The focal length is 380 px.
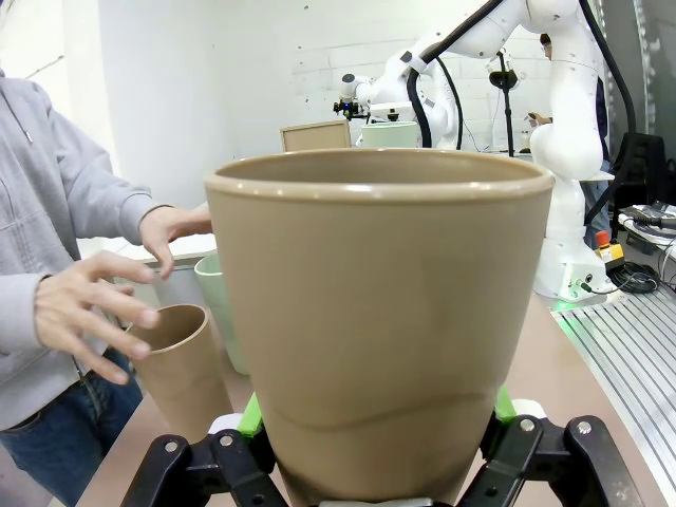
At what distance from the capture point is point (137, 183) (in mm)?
1855

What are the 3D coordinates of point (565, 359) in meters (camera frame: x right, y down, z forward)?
(0.299, 0.131, 0.434)

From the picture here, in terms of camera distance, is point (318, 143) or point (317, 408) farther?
point (318, 143)

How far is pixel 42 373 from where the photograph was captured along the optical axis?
464 millimetres

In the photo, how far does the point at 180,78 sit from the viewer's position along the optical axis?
7.732 ft

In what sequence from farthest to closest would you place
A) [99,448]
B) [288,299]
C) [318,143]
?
[318,143], [99,448], [288,299]

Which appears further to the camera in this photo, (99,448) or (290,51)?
(290,51)

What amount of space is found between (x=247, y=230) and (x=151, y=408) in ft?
1.637

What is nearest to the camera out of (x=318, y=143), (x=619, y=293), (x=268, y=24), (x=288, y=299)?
(x=288, y=299)

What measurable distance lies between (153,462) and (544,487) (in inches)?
13.53

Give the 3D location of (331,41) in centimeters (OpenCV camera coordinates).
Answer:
(-7.6, -207.8, 323.9)

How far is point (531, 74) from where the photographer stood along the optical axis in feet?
10.075

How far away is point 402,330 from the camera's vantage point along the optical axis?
0.063 metres

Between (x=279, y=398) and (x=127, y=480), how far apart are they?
39.9cm

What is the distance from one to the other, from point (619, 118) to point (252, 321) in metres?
4.060

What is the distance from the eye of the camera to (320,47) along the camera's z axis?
3253mm

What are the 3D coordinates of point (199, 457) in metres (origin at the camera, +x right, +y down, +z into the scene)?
(-0.038, 0.054, 0.090)

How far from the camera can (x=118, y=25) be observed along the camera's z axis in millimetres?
1573

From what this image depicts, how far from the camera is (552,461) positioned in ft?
0.264

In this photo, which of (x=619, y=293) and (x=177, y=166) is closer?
(x=619, y=293)

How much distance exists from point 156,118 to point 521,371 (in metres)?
2.338

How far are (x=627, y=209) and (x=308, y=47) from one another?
3.151 m

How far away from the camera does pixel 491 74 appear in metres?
1.853
